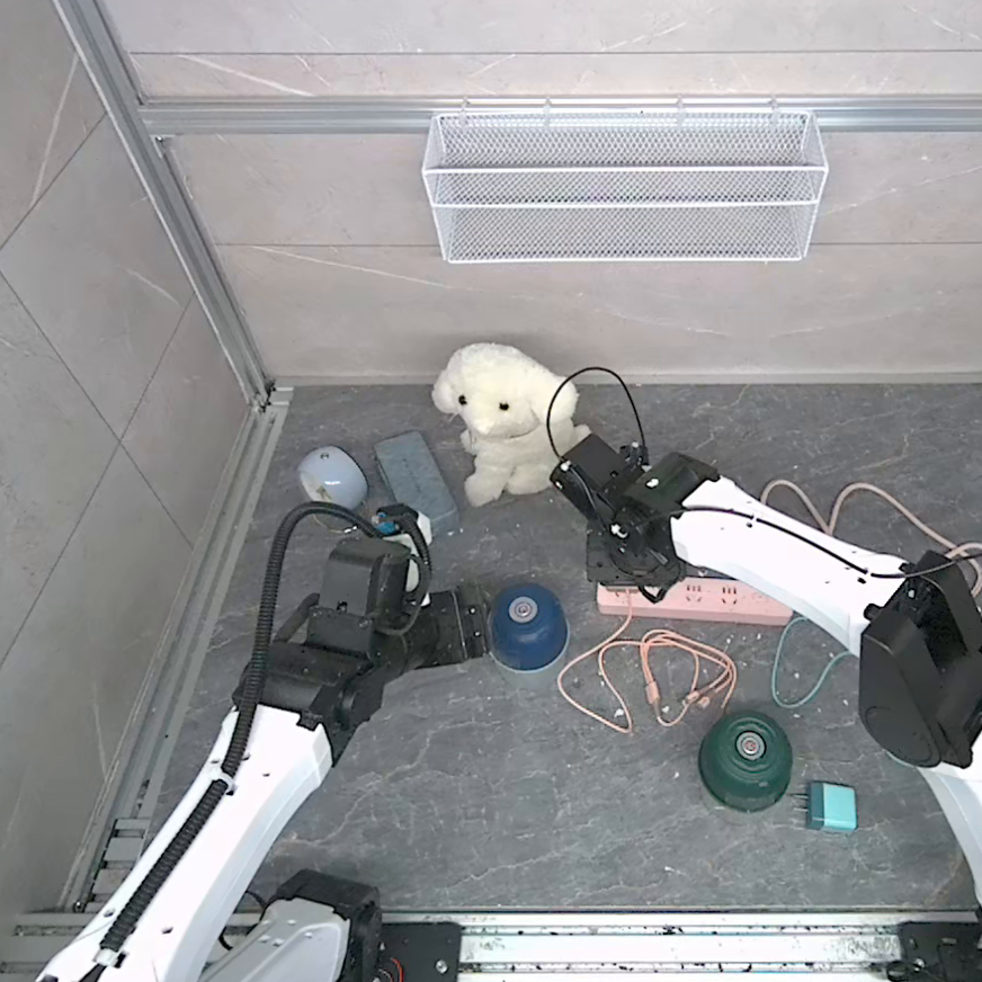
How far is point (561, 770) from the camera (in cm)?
87.1
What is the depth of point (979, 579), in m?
1.01
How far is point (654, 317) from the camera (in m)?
1.18
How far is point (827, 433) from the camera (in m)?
1.17
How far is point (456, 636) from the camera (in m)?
0.72
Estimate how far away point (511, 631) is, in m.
0.85
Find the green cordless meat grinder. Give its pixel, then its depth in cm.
(747, 759), 76.5 cm
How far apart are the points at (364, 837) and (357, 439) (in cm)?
54.3
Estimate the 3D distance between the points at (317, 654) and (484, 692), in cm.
37.9
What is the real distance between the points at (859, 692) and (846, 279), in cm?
70.8
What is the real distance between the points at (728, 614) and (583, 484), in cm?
30.8
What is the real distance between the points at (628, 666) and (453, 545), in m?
0.28
